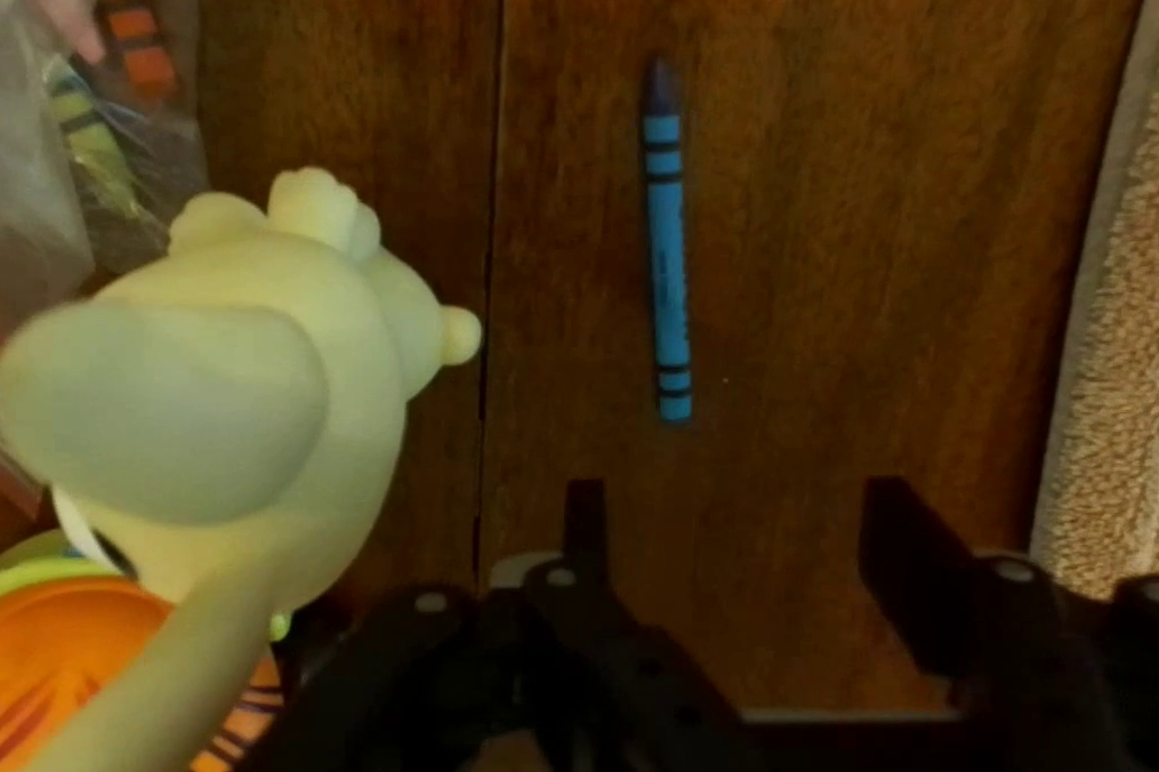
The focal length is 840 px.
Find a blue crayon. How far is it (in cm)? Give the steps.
Position in the image: (668, 251)
Edge pixels: (658, 61), (674, 422)
Size in the image = √((674 - 658)² + (422 - 61)²) = 361 px
Actual size ≈ 8.6 cm
Depth = focal length · actual size / size in the image = 840 · 8.6 / 361 = 20.0 cm
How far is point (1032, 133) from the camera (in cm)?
19.7
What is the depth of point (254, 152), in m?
0.181
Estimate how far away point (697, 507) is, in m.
0.232
